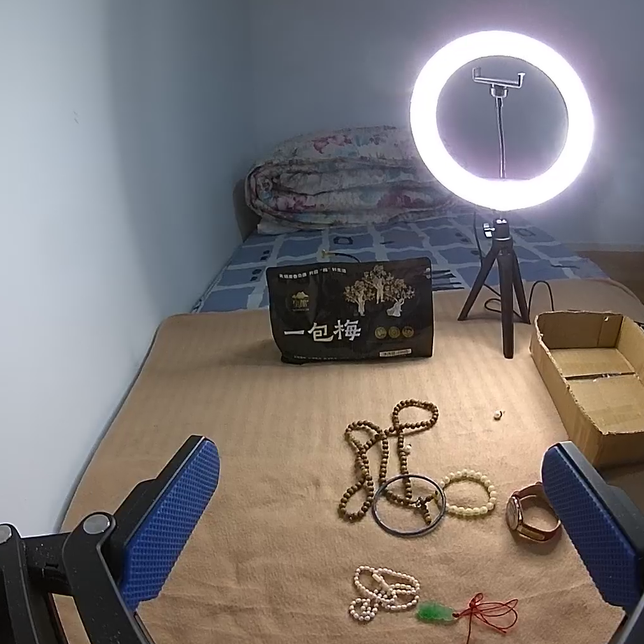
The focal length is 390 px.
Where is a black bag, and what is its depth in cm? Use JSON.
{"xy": [327, 309], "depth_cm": 55.8}
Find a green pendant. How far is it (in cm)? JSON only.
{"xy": [430, 611], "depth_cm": 25.9}
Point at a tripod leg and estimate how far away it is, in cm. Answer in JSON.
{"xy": [493, 251], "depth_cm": 57.3}
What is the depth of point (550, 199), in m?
0.507
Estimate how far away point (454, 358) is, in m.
0.573
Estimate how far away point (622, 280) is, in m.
1.612
